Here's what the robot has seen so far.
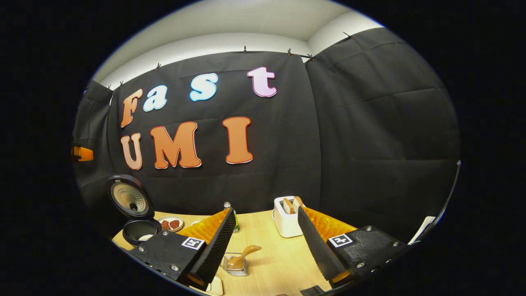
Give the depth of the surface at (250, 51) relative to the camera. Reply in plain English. From where the picture was taken, the surface at (250, 51) is about 30.2 inches away.
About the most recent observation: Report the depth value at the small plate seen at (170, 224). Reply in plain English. The distance between the lens and the small plate seen at (170, 224) is 20.9 inches.
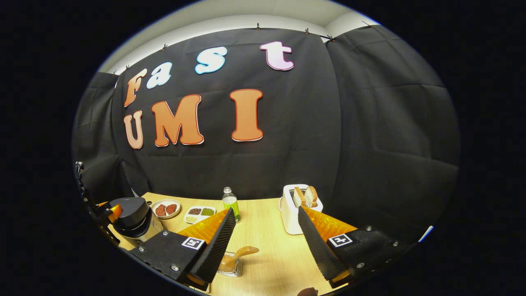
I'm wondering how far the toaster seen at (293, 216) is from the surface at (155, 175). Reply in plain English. A string stretched from the surface at (155, 175) to the toaster seen at (293, 216) would measure 36.7 inches.
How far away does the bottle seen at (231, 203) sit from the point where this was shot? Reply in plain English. The distance between the lens and the bottle seen at (231, 203) is 19.4 inches.
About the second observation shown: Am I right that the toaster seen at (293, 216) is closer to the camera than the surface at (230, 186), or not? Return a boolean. True
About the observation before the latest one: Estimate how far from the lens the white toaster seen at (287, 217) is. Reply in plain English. Judging by eye, the white toaster seen at (287, 217) is 17.6 inches from the camera.
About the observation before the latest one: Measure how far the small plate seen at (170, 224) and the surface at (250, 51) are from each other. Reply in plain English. In the real scene, the small plate seen at (170, 224) and the surface at (250, 51) are separated by 59.8 inches, point to point.
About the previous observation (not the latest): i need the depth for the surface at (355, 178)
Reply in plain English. The estimated depth of the surface at (355, 178) from the camera is 23.7 inches.
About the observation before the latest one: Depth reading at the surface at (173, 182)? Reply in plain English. From where the picture was taken, the surface at (173, 182) is about 27.9 inches away.
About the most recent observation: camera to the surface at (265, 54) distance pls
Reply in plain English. The depth at the surface at (265, 54) is 22.9 inches.
